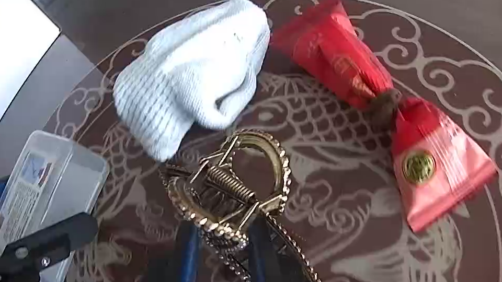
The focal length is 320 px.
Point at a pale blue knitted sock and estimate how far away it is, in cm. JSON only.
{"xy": [189, 73], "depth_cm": 13.8}
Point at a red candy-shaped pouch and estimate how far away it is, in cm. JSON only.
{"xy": [371, 99], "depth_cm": 12.1}
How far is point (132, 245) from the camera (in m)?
0.153
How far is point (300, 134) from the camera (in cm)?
14.6
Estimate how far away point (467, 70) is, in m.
0.125
